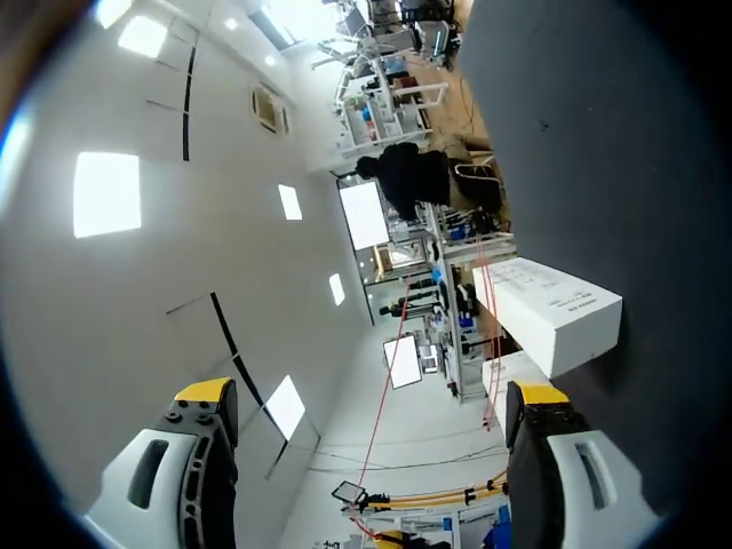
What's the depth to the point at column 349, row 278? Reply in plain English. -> Approximately 5.91 meters.
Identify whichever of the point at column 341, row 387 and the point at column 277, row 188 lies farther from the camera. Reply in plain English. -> The point at column 341, row 387 is the farther one.
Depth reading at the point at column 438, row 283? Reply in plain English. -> Maybe 1.98 meters.
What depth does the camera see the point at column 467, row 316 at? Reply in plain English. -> 4.00 meters or so.
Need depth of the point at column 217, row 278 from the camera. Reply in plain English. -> Close to 1.86 meters.
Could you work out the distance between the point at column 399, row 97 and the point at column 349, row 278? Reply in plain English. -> Estimated: 4.22 meters.
